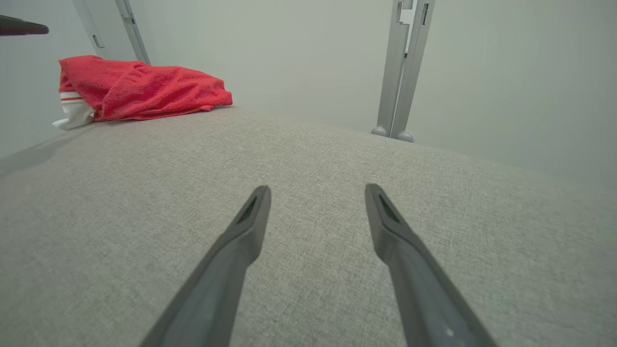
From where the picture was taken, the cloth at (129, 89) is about 34 centimeters away.
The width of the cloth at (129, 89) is 9 centimeters.
